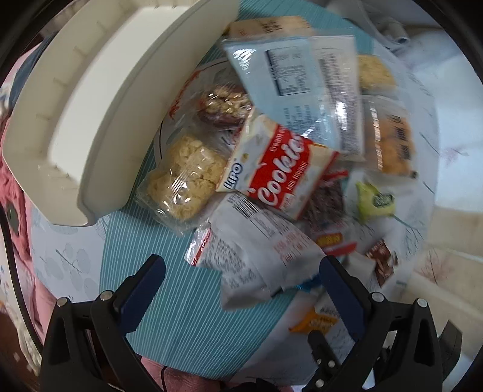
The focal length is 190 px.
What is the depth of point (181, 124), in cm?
15.4
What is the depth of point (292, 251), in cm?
12.2
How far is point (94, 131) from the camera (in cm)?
8.0
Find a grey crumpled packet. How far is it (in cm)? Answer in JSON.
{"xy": [253, 260], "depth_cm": 11.1}
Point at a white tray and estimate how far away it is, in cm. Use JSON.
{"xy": [99, 99], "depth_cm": 7.8}
